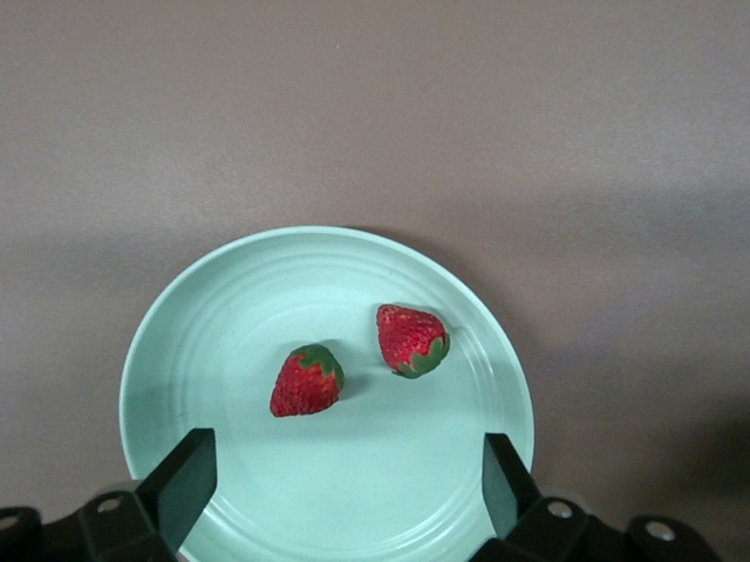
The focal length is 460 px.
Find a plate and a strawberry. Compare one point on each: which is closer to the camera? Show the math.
Plate: pixel (368, 479), depth ≈ 23.9 cm
Strawberry: pixel (311, 377), depth ≈ 20.4 cm
Depths: 20.4 < 23.9
Closer to the camera: strawberry
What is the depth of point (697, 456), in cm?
22.5
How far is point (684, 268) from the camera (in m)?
0.210
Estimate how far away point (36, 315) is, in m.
0.246
